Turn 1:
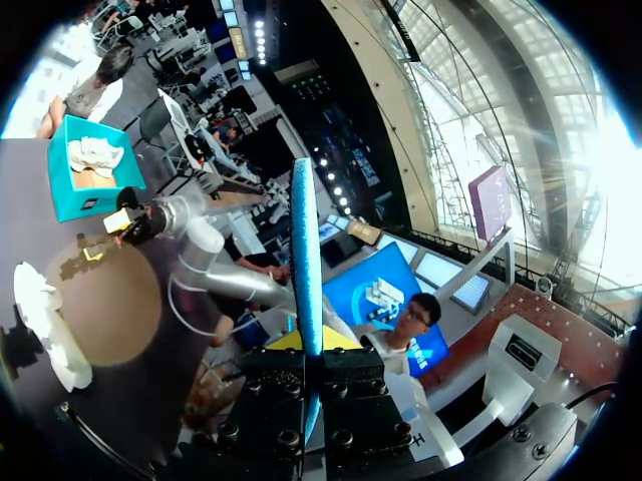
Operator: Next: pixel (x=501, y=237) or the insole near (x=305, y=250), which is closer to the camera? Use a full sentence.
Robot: Comparing pixel (x=501, y=237) and the insole near (x=305, y=250), the smaller distance from the camera belongs to the insole near (x=305, y=250).
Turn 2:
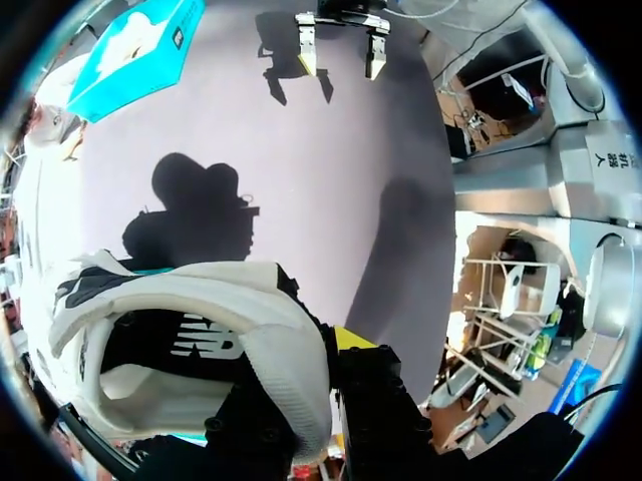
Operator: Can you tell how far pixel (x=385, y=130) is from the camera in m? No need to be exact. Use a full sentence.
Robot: Pixel (x=385, y=130) is at a depth of 0.4 meters.
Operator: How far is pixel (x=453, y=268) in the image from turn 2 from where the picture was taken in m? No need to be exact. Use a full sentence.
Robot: The camera is separated from pixel (x=453, y=268) in the image from turn 2 by 0.5 meters.
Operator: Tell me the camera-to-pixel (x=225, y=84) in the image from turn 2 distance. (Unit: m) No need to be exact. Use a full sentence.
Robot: The range from the camera to pixel (x=225, y=84) in the image from turn 2 is 0.3 meters.
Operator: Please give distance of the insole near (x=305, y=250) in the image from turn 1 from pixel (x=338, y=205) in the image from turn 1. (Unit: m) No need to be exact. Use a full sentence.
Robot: A straight line from the insole near (x=305, y=250) in the image from turn 1 to pixel (x=338, y=205) in the image from turn 1 would be 6.9 meters long.
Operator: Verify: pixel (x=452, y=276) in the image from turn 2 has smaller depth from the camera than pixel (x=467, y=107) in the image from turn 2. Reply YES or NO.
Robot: YES
